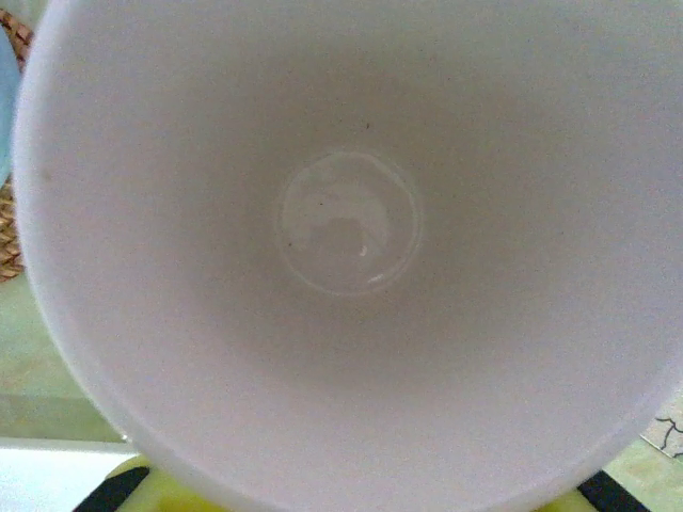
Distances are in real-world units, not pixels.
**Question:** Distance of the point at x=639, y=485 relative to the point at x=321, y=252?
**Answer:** It's about 6.3 in.

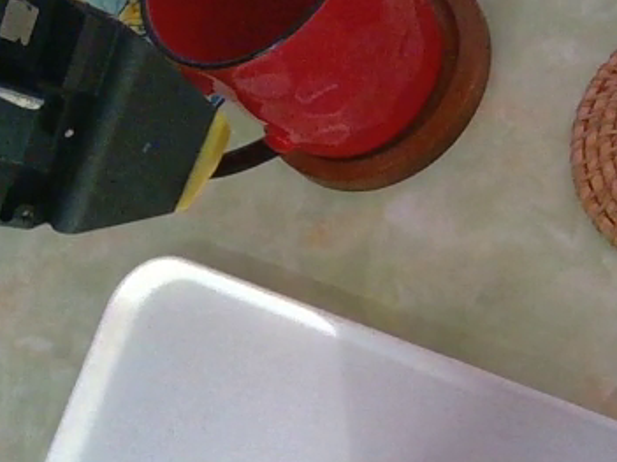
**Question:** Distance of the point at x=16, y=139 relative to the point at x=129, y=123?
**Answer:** It's about 1.2 in.

